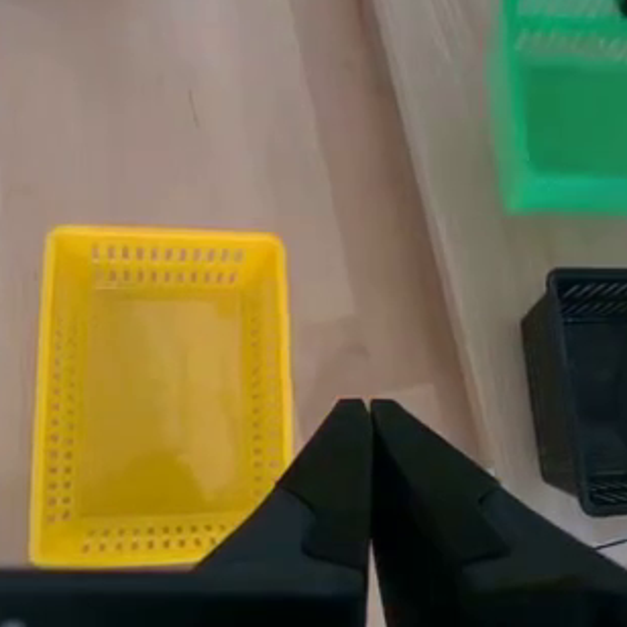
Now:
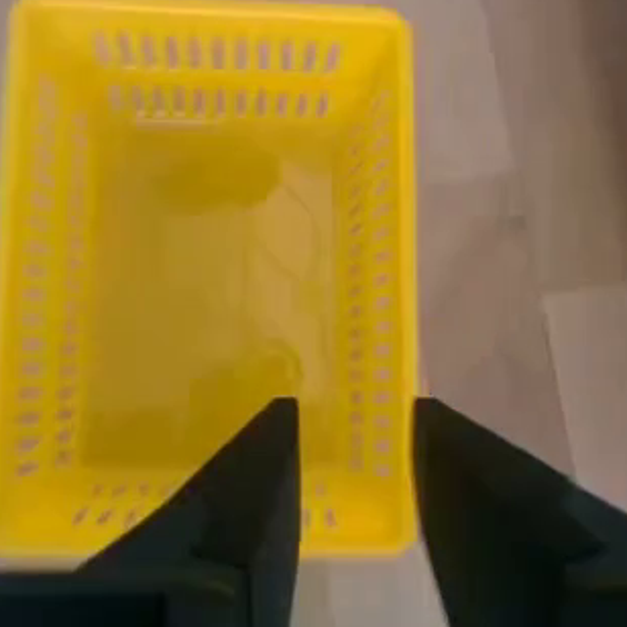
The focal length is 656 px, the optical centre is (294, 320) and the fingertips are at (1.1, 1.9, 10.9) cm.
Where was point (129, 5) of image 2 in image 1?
[117, 232]
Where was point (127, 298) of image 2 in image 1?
[105, 404]
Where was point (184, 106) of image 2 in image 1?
[144, 280]
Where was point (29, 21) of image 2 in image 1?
[56, 241]
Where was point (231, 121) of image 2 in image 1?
[173, 286]
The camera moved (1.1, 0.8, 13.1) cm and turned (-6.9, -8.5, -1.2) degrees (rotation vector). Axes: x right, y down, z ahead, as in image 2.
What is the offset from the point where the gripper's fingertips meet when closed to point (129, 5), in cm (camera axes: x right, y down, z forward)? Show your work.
Match in image 1: (117, 232)
Lens distortion: small
Without the rotation = (117, 232) rotated by (6.9, 8.5, 1.2) degrees = (218, 151)
Disparity in y = 151 − 5 = 146 px
Pixels from centre = 151 − 320 = -169 px
Depth = (focal length × move down − pixels from centre × move ahead) ÷ disparity = (656 × 0.8 − (-169) × 13.1) ÷ 146 = (524.8 − (-2213.9)) ÷ 146 = 2738.7 ÷ 146 = 18.8 cm
Right of the camera = (x − centre x) × depth ÷ focal length = (129 − 294) × 18.8 ÷ 656 = -4.7 cm
Down from the camera = (y − centre y) × depth ÷ focal length = (5 − 320) × 18.8 ÷ 656 = -9.0 cm
From the fingertips = (right, down, depth) − fingertips = (-4.7, -9.0, 18.8) − (1.1, 1.9, 10.9) = (-5.8, -10.9, 7.9) cm
Would the fingertips close on that exact spot? no
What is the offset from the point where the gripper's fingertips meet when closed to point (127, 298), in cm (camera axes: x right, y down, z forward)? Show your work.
Match in image 1: (105, 404)
Lens distortion: small
Without the rotation = (105, 404) rotated by (6.9, 8.5, 1.2) degrees = (207, 320)
Disparity in x = 207 − 127 = 80 px
Pixels from centre = 207 − 294 = -87 px
Depth = (focal length × move right − pixels from centre × move ahead) ÷ disparity = (656 × 1.1 − (-87) × 13.1) ÷ 80 = (721.6 − (-1139.7)) ÷ 80 = 1861.3 ÷ 80 = 23.3 cm
Right of the camera = (x − centre x) × depth ÷ focal length = (127 − 294) × 23.3 ÷ 656 = -5.9 cm
Down from the camera = (y − centre y) × depth ÷ focal length = (298 − 320) × 23.3 ÷ 656 = -0.8 cm
From the fingertips = (right, down, depth) − fingertips = (-5.9, -0.8, 23.3) − (1.1, 1.9, 10.9) = (-7.0, -2.7, 12.4) cm
Would the fingertips close on that exact spot? no
